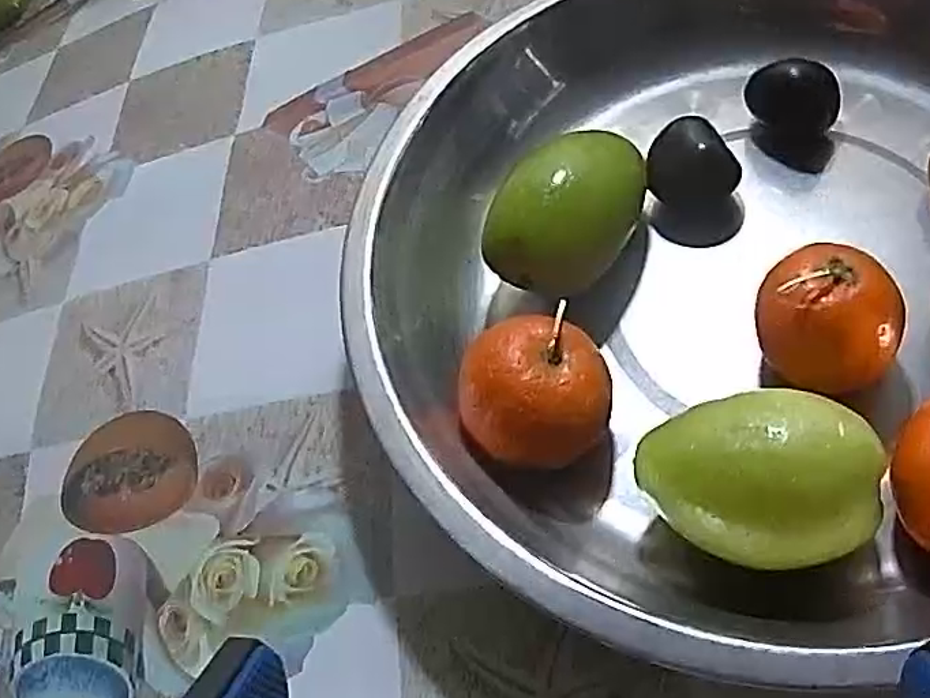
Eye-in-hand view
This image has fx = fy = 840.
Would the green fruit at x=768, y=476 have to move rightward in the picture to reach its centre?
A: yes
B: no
B
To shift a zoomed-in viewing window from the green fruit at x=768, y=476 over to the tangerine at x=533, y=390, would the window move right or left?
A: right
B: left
B
